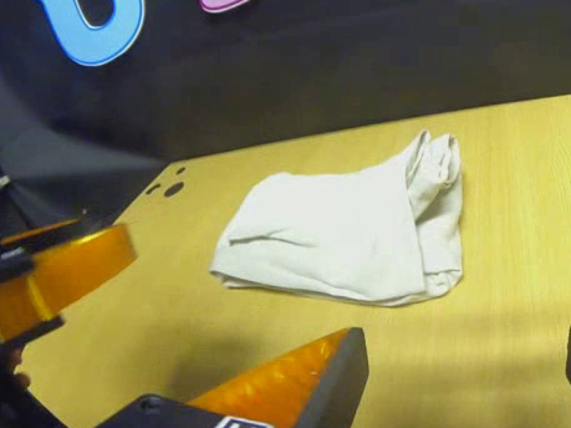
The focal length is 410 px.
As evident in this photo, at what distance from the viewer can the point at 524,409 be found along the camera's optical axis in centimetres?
23.8

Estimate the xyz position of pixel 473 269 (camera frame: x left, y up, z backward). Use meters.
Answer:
(-0.187, -0.069, -0.372)

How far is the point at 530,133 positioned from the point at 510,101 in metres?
0.117

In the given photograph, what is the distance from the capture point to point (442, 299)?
1.200 feet

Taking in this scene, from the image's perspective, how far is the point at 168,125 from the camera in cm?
90.9

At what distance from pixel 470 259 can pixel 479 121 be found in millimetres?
321

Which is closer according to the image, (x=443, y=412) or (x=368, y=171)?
(x=443, y=412)

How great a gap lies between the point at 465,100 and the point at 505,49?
131 millimetres

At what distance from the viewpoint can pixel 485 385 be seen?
0.275m

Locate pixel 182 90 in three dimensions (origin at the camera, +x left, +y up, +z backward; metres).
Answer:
(0.237, 0.272, -0.790)

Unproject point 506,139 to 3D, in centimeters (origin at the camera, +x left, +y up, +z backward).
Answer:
(-31.8, 12.2, -50.3)

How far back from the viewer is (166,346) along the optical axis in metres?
0.528

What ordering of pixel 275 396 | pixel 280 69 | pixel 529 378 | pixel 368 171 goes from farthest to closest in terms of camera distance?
1. pixel 280 69
2. pixel 368 171
3. pixel 529 378
4. pixel 275 396

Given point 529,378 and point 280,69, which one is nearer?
point 529,378

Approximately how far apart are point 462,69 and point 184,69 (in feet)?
1.726

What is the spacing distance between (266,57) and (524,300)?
0.585 metres

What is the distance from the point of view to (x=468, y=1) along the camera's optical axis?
443 mm

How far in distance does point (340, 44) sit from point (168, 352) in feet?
1.904

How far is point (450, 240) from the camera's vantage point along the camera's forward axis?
0.391m

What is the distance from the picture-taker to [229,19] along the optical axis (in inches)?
23.64

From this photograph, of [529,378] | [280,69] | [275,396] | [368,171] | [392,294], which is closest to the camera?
[275,396]

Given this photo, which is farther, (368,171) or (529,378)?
(368,171)

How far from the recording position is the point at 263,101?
29.58 inches
